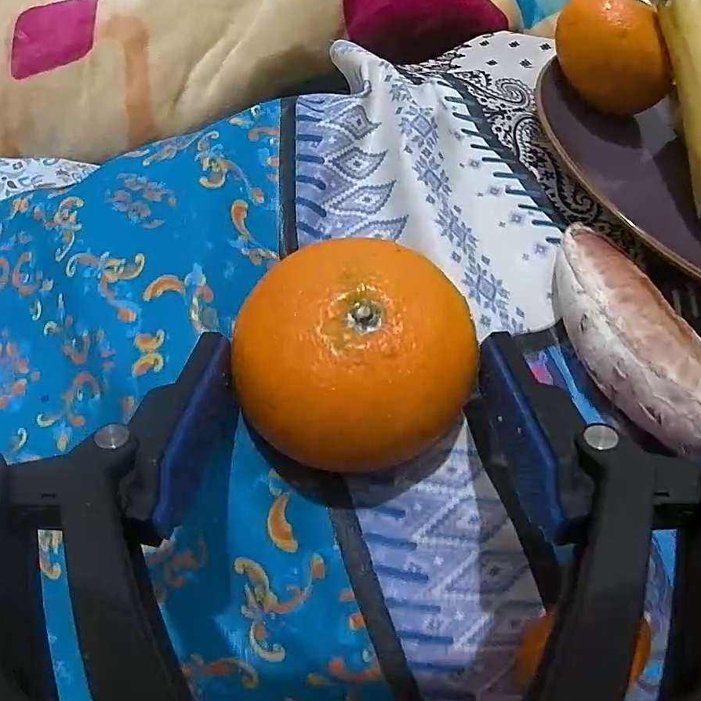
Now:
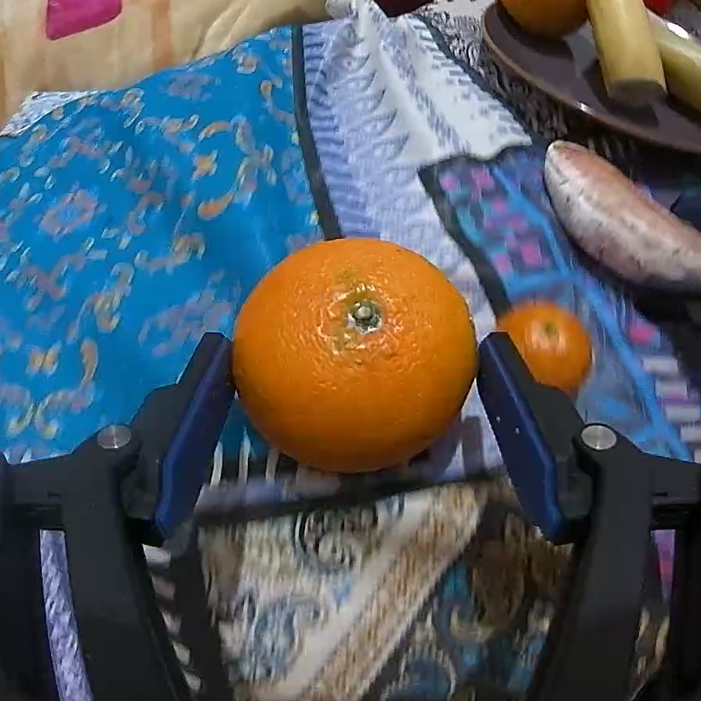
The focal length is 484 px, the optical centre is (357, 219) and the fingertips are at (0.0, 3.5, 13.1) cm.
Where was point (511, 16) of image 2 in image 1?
[574, 86]
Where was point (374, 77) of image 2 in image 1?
[391, 191]
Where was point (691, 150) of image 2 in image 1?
out of view
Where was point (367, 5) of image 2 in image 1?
[383, 72]
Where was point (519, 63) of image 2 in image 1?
[586, 168]
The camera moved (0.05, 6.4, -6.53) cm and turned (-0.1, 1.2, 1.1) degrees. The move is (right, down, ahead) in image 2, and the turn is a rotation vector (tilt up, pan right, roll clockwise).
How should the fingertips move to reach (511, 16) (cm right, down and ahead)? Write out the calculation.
Match in image 1: (574, 86)
Lens distortion: too large to triangulate
Depth: about 28.1 cm
Right of the camera: about 9.9 cm
Down from the camera: about -13.1 cm
Offset = (right, down, depth) - fingertips = (9.9, -13.1, 28.1) - (0.0, 3.5, 13.1) = (9.9, -16.6, 15.0) cm
Would the fingertips close on that exact spot? no
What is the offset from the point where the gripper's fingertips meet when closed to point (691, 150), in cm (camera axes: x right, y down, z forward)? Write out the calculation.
Match in image 1: out of view, so can't triangulate
Depth: about 18.7 cm
Right of the camera: about 15.8 cm
Down from the camera: about -3.3 cm
Offset = (right, down, depth) - fingertips = (15.8, -3.3, 18.7) - (0.0, 3.5, 13.1) = (15.8, -6.8, 5.6) cm
Would the fingertips close on that exact spot? no
